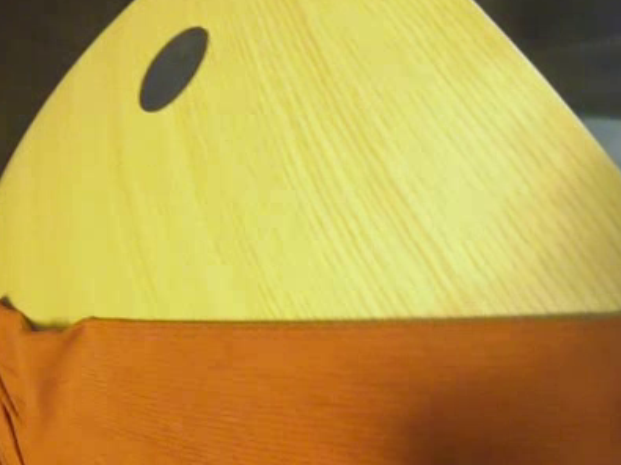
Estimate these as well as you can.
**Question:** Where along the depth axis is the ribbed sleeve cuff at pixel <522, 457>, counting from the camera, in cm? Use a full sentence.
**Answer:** The ribbed sleeve cuff at pixel <522, 457> lies at roughly 11.5 cm from the camera.

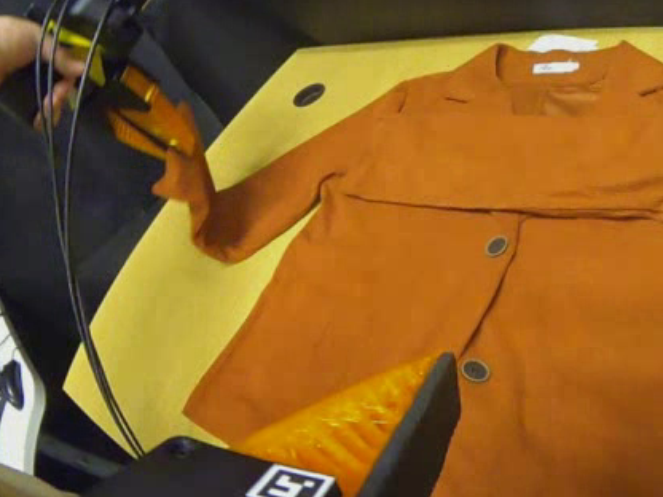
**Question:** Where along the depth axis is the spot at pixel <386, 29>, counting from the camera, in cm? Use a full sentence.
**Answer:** The spot at pixel <386, 29> lies at roughly 73.0 cm from the camera.

